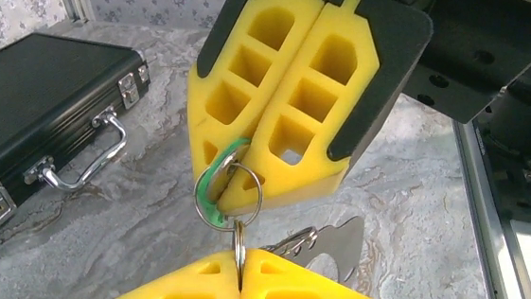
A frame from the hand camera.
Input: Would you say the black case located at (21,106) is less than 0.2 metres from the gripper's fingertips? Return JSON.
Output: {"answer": false}
